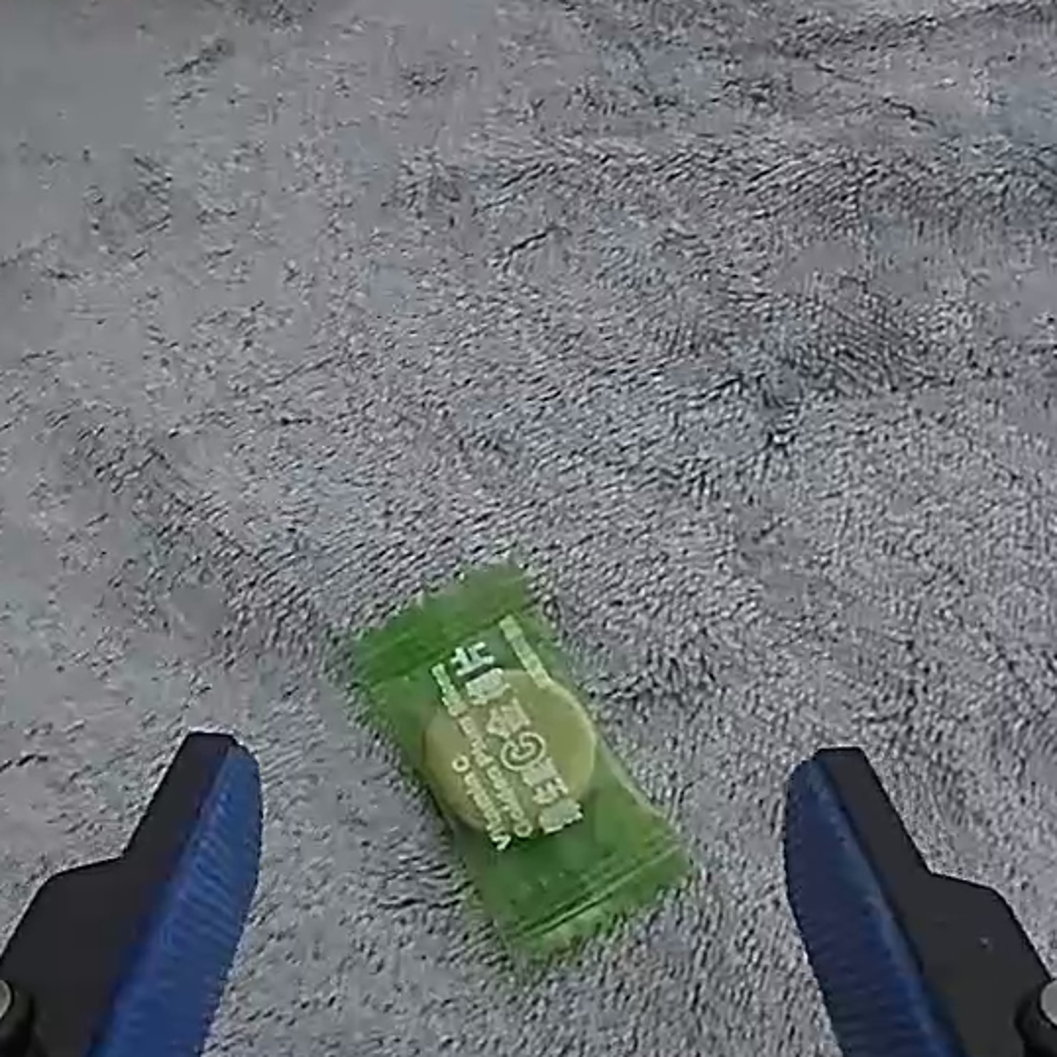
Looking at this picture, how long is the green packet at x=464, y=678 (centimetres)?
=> Around 4.8 cm long.
